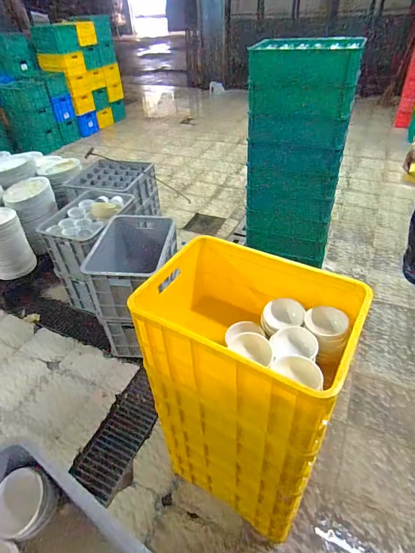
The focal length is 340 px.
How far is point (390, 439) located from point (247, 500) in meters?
0.769

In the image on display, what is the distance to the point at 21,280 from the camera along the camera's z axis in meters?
2.398

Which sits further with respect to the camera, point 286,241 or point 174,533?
point 286,241

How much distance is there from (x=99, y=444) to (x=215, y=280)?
1.033 meters

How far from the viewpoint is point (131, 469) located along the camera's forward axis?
1498 millimetres

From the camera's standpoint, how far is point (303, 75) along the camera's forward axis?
171.6cm

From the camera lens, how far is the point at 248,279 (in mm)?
1067

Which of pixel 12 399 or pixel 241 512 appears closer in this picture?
pixel 241 512

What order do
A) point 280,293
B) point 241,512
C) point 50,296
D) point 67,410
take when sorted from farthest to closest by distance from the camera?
point 50,296
point 67,410
point 241,512
point 280,293

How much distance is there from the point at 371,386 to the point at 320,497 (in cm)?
61.4

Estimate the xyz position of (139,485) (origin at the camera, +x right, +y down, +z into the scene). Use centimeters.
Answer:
(-28.6, 86.9, 144.2)

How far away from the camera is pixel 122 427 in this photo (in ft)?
5.418

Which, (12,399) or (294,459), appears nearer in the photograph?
(294,459)

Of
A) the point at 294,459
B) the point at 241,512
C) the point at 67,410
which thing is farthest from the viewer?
the point at 67,410

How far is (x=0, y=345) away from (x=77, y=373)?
23.32 inches

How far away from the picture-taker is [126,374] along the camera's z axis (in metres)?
1.872

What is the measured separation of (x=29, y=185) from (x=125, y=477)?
204.9 centimetres

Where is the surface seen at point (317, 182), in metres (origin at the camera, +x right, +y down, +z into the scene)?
(0.632, -0.546, 1.958)

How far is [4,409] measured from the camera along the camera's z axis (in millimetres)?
1719

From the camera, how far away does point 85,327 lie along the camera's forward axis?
84.88 inches

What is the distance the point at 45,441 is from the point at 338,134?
2071mm

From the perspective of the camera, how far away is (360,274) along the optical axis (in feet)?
8.105

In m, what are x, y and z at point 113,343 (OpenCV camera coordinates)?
(-0.511, 0.361, 1.857)
